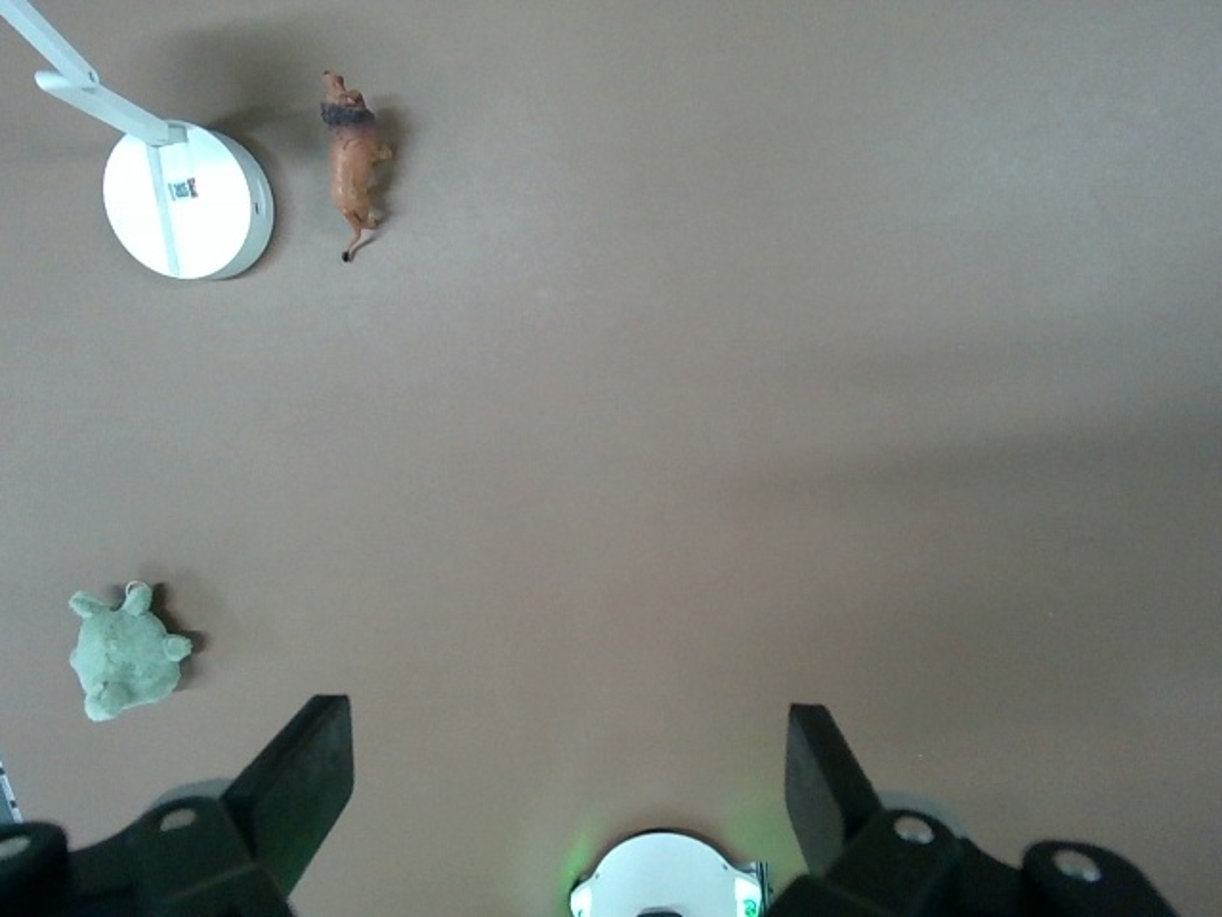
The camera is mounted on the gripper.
Q1. Trimming the image upward from its lower edge, which of the white disc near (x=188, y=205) or the green plush turtle is the last to be trimmed off?
A1. the white disc

Q2. Which of the image's two halves, right or left, should you print if you want the white disc out of the print?
A2. right

Q3. Suppose the wrist-camera picture is spun 180 degrees. Of the green plush turtle or the white disc, which ends up closer to the image's bottom?
A3. the white disc

